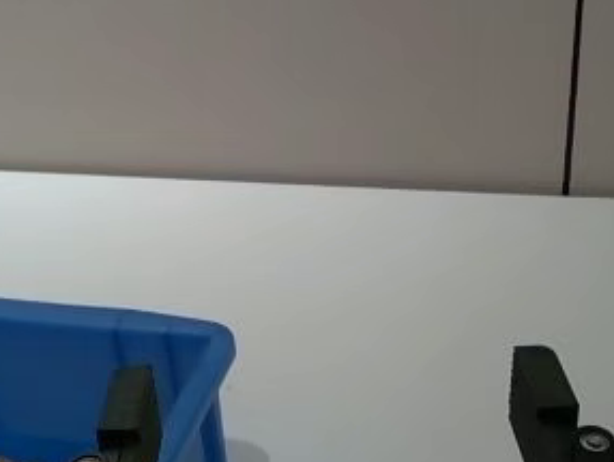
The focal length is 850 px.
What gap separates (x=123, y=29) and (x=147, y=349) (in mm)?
300

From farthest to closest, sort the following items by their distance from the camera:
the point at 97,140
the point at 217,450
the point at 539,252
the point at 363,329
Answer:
the point at 97,140 → the point at 539,252 → the point at 363,329 → the point at 217,450

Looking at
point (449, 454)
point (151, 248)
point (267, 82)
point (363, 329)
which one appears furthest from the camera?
point (267, 82)

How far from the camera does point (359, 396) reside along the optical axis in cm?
41.6

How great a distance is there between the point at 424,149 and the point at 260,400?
235 mm

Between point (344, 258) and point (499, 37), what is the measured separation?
171 mm

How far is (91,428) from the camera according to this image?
38.8cm

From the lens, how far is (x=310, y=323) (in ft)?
1.537

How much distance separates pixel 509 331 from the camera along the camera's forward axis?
449mm

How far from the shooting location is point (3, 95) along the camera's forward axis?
0.629 meters

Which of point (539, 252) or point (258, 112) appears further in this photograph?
point (258, 112)

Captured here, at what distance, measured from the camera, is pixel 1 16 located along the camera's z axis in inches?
23.39

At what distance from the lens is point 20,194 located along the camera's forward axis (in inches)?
24.25

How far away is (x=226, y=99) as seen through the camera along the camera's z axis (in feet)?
1.951

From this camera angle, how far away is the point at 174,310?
0.487 metres

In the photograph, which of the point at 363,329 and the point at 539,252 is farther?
the point at 539,252

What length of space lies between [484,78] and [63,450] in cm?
33.7

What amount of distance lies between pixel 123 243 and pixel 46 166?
144 millimetres

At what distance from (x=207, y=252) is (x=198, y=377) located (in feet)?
0.701

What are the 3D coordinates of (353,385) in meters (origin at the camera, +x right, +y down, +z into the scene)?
(0.023, 0.076, 0.424)

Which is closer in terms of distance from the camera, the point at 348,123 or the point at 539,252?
the point at 539,252

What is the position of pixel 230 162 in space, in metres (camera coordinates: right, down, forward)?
(-0.056, -0.051, 0.620)

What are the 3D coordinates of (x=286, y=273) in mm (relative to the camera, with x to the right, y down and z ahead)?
(-12, 25, 511)
